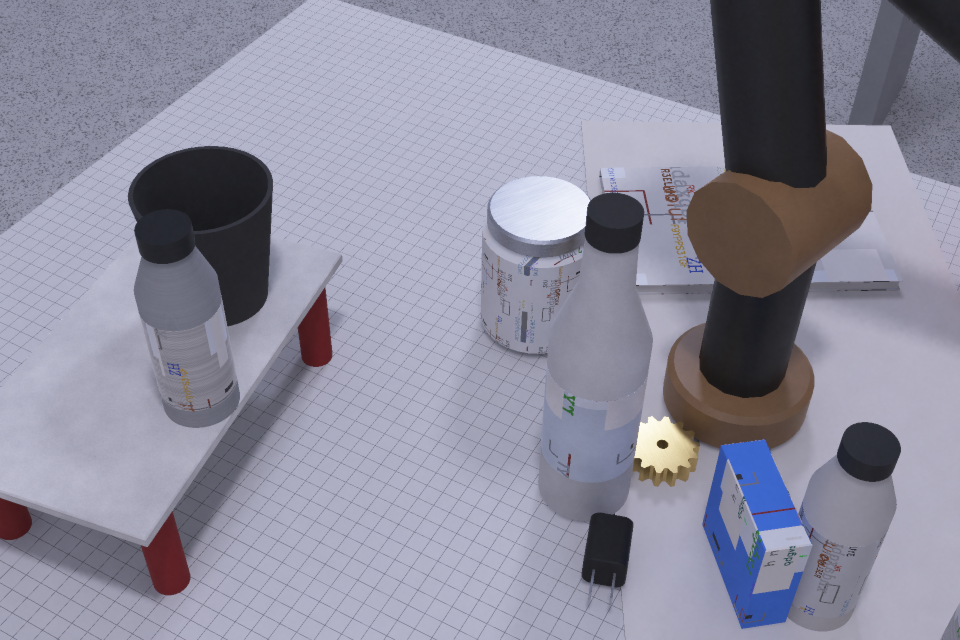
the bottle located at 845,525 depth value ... 637 millimeters
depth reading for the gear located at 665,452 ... 785 millimeters
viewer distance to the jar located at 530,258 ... 806 millimeters
